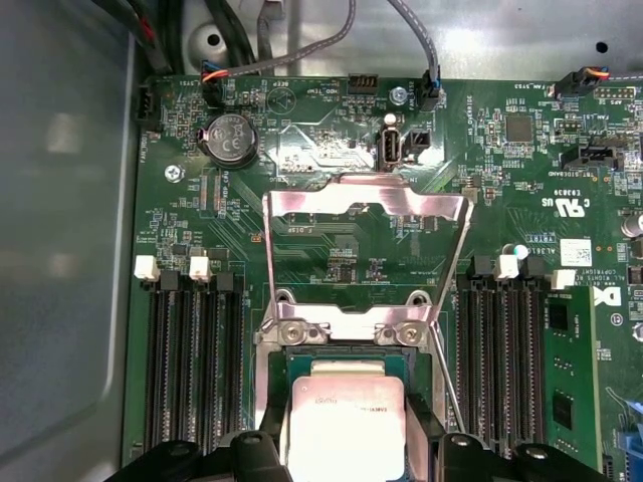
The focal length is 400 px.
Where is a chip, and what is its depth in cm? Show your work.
Pixel: (518, 125)
Edge pixels: (519, 115), (519, 142)
Size in pixels = 142 - 115 = 27 px
Actual size: about 1.1 cm
Depth = focal length * actual size / size in pixels = 400 * 1.1 / 27 = 16.3 cm
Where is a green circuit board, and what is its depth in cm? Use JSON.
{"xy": [500, 135], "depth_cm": 17.0}
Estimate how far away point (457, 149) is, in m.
0.169
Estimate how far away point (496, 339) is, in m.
0.158
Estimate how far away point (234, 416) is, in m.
0.157
